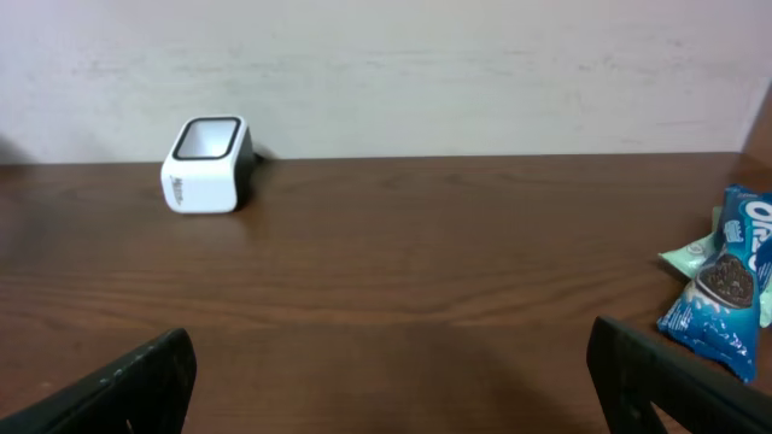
What's the forward offset of the pale green wipes packet at (688, 258) from the fingertips along the tool axis?
226 millimeters

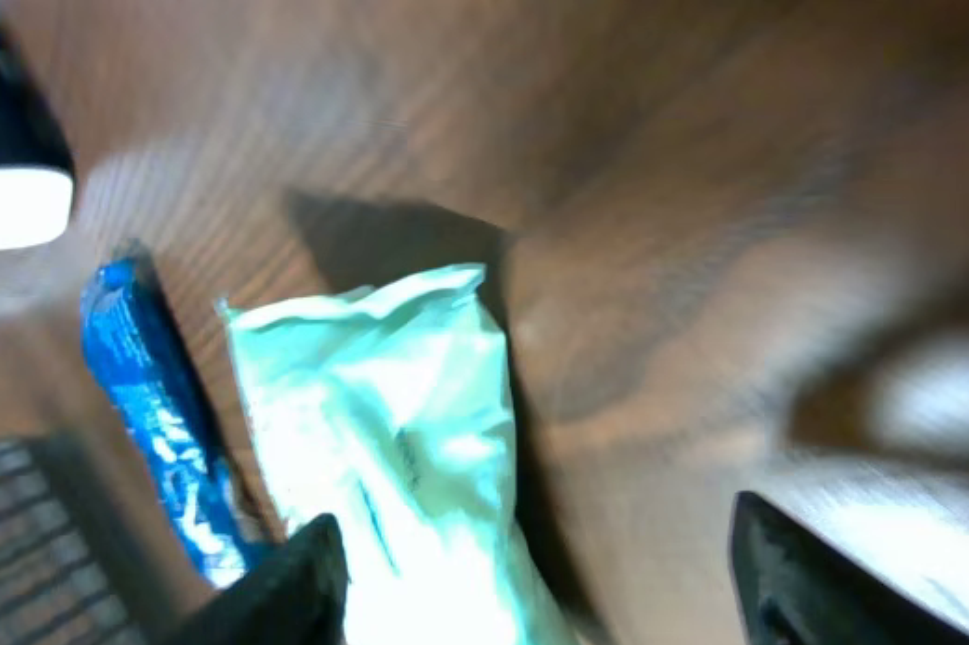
What's the forward offset of the blue packet at (136, 354) from the fingertips along the tool axis?
165 millimeters

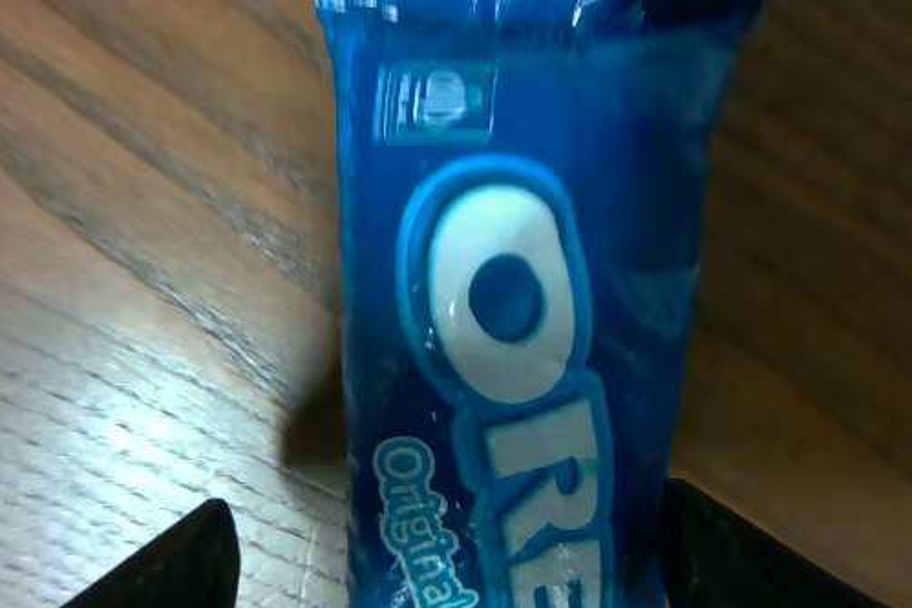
What's the forward offset of the blue packet at (529, 106) from the fingertips along the tool axis?
7 millimeters

